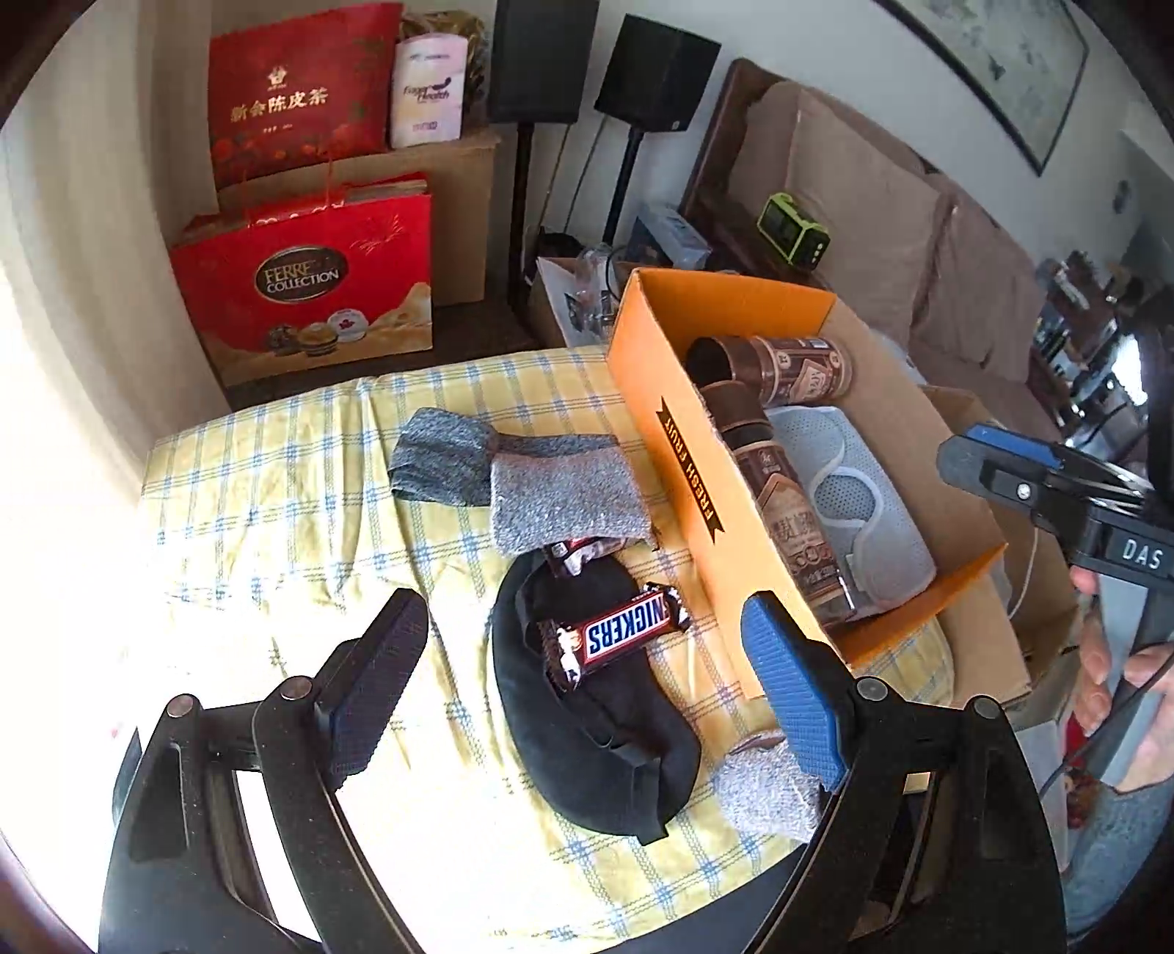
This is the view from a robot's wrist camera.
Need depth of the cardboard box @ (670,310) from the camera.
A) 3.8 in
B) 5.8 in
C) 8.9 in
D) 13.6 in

D

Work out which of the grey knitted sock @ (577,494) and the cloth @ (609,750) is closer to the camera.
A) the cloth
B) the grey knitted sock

A

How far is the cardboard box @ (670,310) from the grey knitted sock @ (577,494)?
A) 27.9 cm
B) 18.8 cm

B

